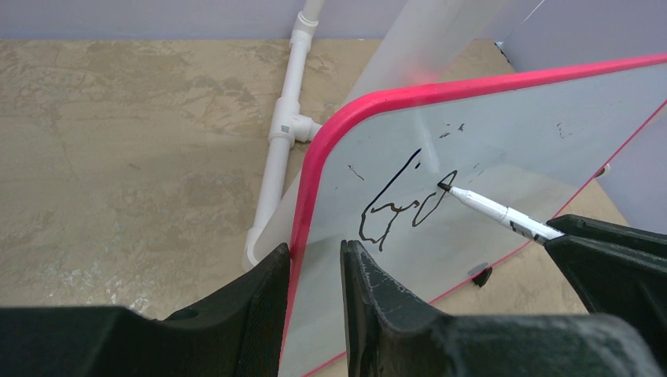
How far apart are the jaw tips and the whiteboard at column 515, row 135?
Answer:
12.5 centimetres.
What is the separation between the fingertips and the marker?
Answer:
10.3 centimetres.
